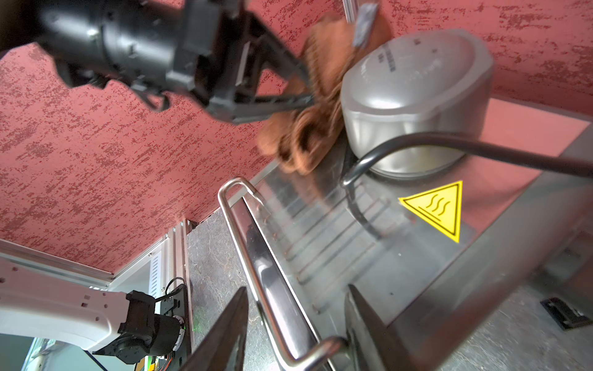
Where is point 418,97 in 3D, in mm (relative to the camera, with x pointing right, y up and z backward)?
(58, 36, -96)

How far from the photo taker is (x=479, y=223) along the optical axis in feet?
0.321

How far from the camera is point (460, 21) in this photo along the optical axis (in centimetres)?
36.7

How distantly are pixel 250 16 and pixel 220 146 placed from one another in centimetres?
49.2

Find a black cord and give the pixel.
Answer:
(448, 144)

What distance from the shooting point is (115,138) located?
1.571 feet

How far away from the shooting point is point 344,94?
120 mm

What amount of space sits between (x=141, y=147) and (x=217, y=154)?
0.180 metres

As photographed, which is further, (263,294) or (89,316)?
(89,316)

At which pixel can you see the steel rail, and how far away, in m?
(244, 252), 0.128 m

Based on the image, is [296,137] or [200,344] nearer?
[200,344]

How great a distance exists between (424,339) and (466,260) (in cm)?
3.7

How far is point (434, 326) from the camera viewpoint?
0.089 meters

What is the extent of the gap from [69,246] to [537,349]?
950mm

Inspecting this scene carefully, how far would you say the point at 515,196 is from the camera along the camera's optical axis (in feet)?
0.321

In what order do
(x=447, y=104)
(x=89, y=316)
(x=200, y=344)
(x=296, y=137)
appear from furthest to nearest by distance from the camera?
1. (x=89, y=316)
2. (x=296, y=137)
3. (x=447, y=104)
4. (x=200, y=344)

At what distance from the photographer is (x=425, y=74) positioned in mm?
96

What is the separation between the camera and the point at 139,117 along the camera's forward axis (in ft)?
1.562

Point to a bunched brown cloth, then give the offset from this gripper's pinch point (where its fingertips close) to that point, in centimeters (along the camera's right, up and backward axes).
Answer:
(307, 128), offset (1.1, 9.0, -7.0)

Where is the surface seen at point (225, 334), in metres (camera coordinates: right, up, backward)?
(-0.022, -0.046, -0.067)

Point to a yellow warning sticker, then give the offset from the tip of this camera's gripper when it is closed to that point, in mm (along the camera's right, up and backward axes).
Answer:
[439,208], offset (76, 38, -13)
